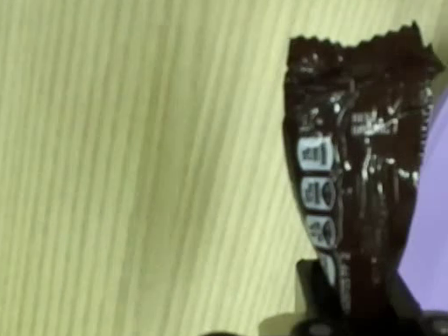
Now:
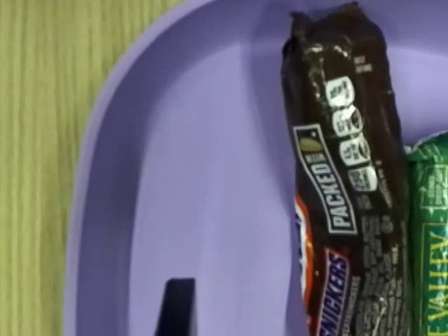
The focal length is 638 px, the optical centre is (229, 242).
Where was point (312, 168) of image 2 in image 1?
moved
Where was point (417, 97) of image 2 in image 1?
out of view
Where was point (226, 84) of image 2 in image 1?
out of view
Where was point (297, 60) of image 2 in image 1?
moved
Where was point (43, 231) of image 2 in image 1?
hidden
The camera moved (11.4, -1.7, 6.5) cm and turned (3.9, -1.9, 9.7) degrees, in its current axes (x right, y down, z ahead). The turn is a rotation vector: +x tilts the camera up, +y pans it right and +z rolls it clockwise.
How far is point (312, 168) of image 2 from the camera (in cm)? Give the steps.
Match in image 1: it moved, so can't triangulate
Depth by eye: about 19.4 cm
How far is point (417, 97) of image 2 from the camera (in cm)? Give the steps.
Match in image 1: out of view, so can't triangulate
Depth by eye: about 21.5 cm
